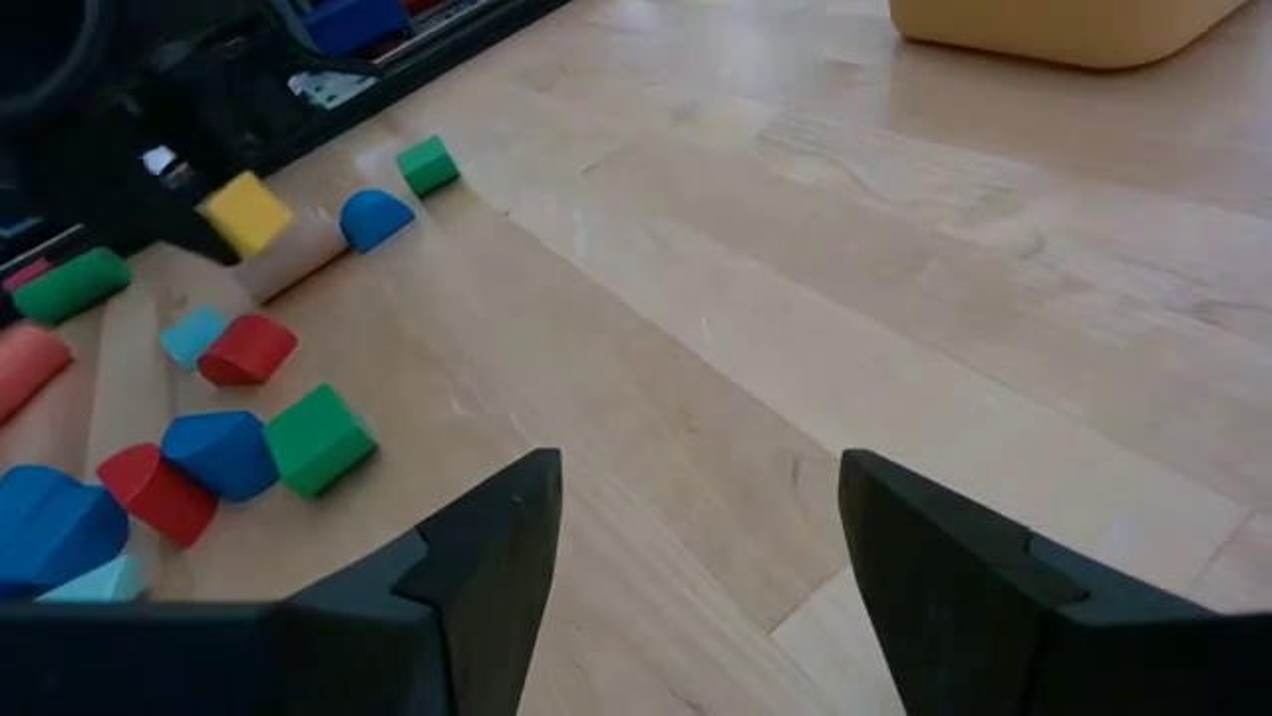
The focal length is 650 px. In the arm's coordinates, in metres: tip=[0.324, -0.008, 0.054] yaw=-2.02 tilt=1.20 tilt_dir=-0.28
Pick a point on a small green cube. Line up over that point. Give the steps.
Small green cube: pixel (320, 438)
Going straight down, the gripper lands at: (792, 624)
Offset right in the image ~ -0.148 m
Offset up in the image ~ 0.079 m
Image right, in the arm's axes = (cos(yaw), sin(yaw)) = (cos(-2.02), sin(-2.02)) = (-0.434, -0.901)
Image up, in the arm's axes = (-sin(yaw), cos(yaw)) = (0.901, -0.434)
Move = offset right * image right + offset up * image up = -0.148 * (-0.434, -0.901) + 0.079 * (0.901, -0.434) = (0.135, 0.099) m
New position = tip + move = (0.324, -0.008) + (0.135, 0.099) = (0.459, 0.091) m
Length of the move = sqrt(0.135**2 + 0.099**2) = 0.167 m
Lined up already (within 0.02 m)? 0.167 >= 0.02, so no
